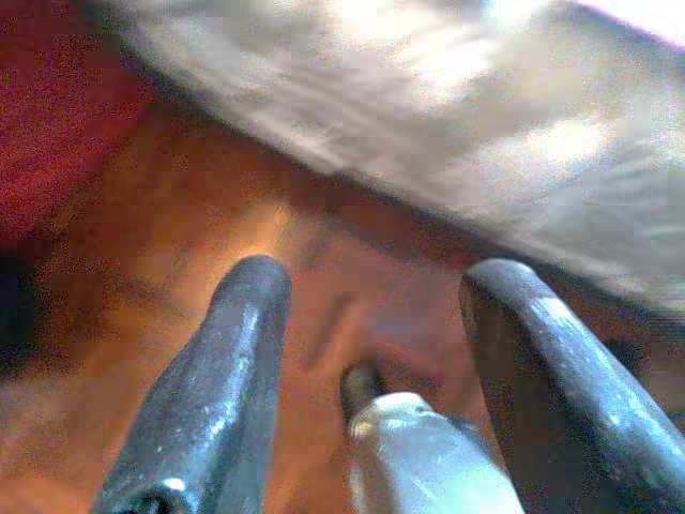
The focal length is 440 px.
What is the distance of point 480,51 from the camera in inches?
9.90

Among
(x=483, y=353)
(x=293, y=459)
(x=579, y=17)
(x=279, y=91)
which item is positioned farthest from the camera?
(x=293, y=459)

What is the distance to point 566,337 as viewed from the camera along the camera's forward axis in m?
0.068

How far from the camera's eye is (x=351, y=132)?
1.121 ft

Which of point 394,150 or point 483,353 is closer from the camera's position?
point 483,353

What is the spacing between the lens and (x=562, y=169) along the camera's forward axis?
0.286m

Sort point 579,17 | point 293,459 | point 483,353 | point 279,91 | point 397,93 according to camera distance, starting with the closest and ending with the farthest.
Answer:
point 483,353, point 579,17, point 397,93, point 279,91, point 293,459

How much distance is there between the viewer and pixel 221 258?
69.5 centimetres

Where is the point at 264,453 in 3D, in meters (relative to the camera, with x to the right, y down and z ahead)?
(-0.012, 0.032, 0.070)

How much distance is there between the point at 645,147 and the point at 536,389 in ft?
0.851

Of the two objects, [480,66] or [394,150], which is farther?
[394,150]

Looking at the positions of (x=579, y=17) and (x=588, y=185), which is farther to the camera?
(x=588, y=185)

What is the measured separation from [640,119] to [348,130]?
19.4 centimetres

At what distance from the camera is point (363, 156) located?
368 mm

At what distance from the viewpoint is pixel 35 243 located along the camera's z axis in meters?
0.767

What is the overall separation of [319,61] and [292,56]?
0.021 m

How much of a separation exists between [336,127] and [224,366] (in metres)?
0.308

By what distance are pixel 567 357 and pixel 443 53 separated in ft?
0.789

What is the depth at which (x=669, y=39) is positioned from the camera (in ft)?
0.750

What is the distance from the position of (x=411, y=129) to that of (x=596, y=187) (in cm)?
13.3

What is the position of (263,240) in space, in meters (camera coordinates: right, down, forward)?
(-0.121, -0.030, 0.688)

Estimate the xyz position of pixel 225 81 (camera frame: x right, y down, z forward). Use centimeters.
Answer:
(-9.6, -14.9, 36.0)

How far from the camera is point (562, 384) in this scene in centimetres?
6.2
